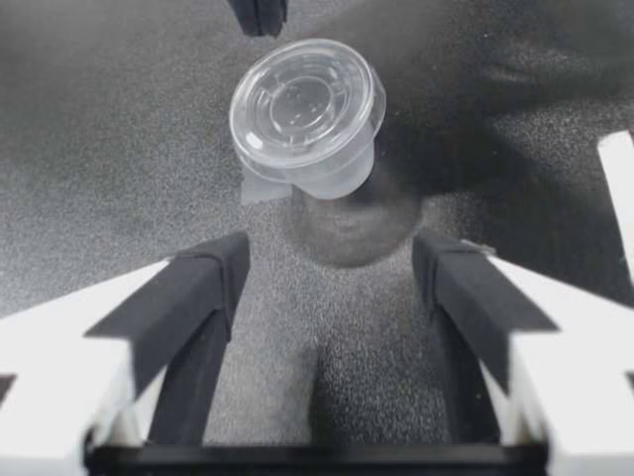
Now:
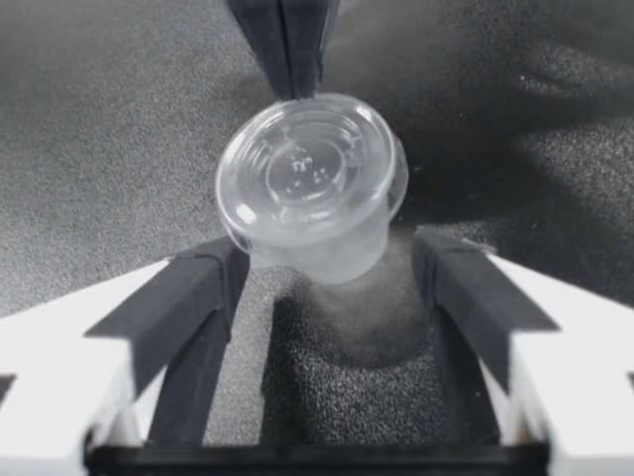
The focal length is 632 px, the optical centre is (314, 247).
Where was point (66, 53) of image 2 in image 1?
[94, 34]
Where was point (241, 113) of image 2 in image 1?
hidden
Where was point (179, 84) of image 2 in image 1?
[194, 55]
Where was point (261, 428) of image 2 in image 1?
[264, 327]
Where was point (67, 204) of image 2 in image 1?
[96, 158]
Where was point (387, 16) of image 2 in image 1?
out of view
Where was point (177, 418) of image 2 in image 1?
on the gripper
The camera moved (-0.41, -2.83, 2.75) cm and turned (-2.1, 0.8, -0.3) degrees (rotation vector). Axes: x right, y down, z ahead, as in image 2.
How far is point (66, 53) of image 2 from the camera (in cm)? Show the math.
Match in image 1: (94, 34)
Lens distortion: small
With the camera's turn undone = (94, 34) rotated by (2.1, -0.8, 0.3) degrees = (82, 6)
Disparity in y = 6 - 53 = -47 px
Pixels from centre = 6 - 247 = -241 px
Depth = (focal length * move down - pixels from centre * move ahead) / disparity = (632 * (-2.83) - (-241) * 2.75) / (-47) = (-1788.56 - (-662.75)) / (-47) = -1125.81 / (-47) = 24.0 cm
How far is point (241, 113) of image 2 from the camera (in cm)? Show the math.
Match in image 1: hidden, so can't triangulate
Depth: about 20.1 cm
